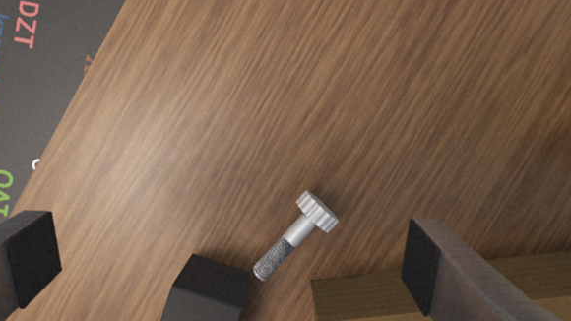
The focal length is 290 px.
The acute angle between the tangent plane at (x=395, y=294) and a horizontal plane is 90 degrees.
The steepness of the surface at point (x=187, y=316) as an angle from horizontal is 0 degrees.
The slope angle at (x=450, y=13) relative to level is 0 degrees.
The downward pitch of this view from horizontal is 83 degrees.
